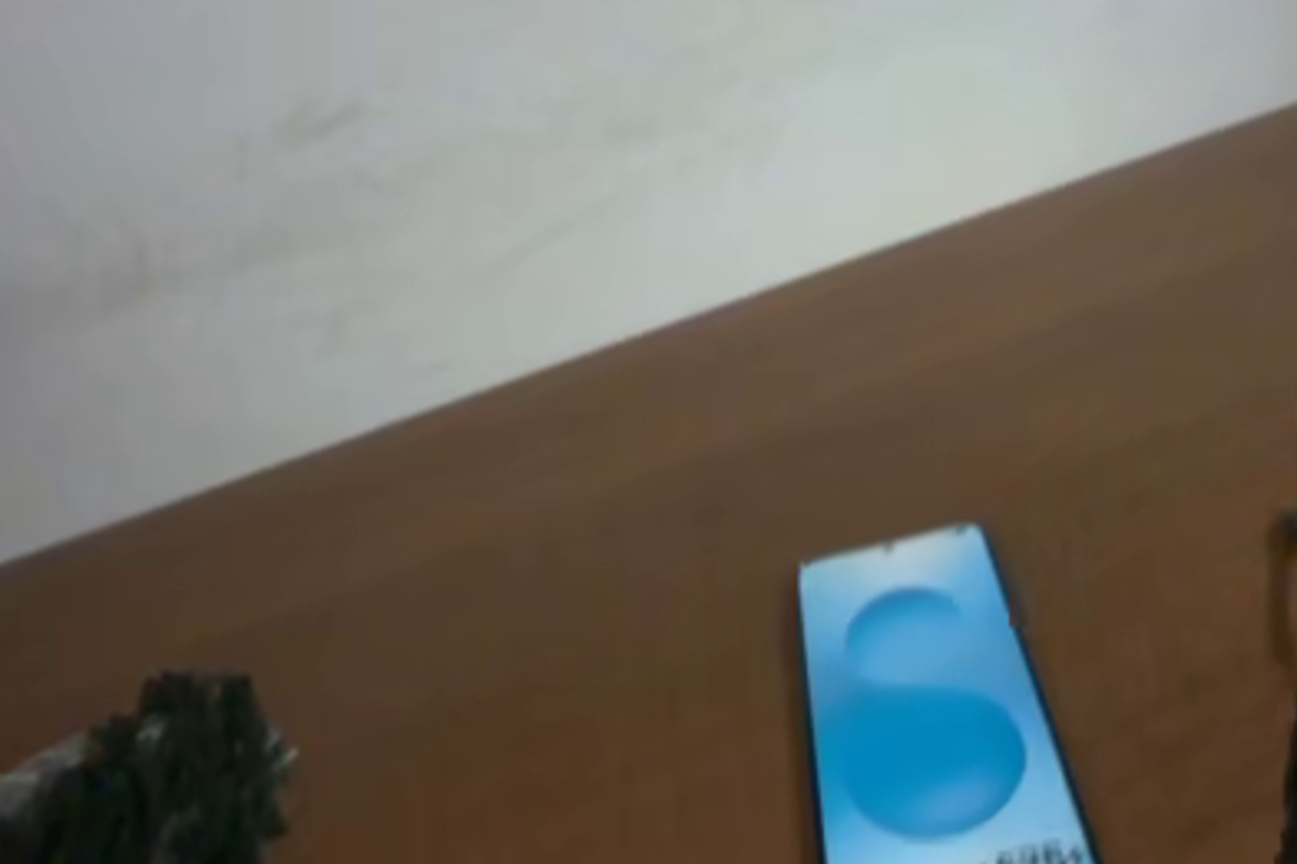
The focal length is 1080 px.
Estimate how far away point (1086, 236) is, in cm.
62.0
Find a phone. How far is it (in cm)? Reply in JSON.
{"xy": [954, 839], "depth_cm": 30.3}
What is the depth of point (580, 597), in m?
0.450
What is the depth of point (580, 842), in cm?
34.3
